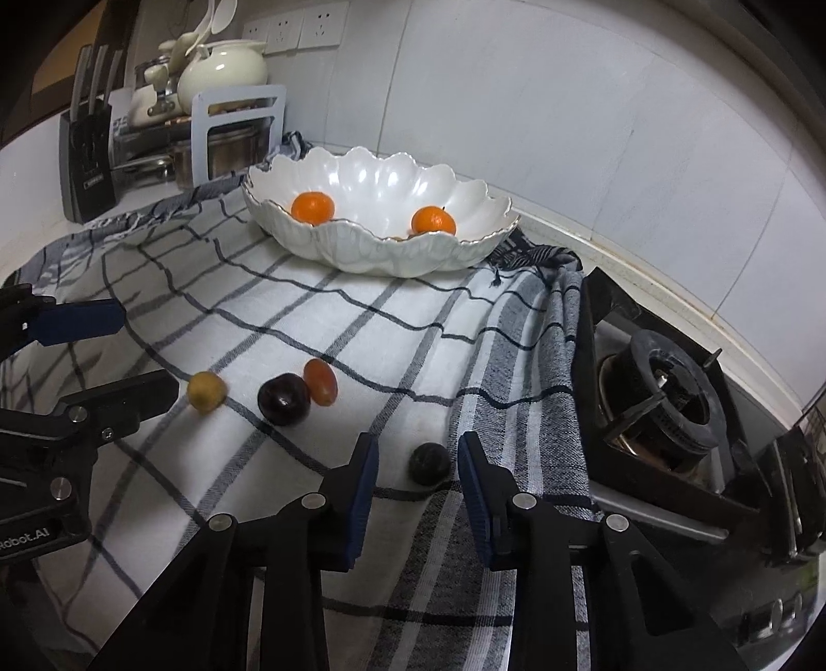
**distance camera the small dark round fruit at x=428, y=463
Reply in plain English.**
The camera is 14.9 cm from the small dark round fruit at x=428, y=463.

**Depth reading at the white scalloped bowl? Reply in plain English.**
I'd estimate 21.5 cm.

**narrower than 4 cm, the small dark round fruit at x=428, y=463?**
Yes.

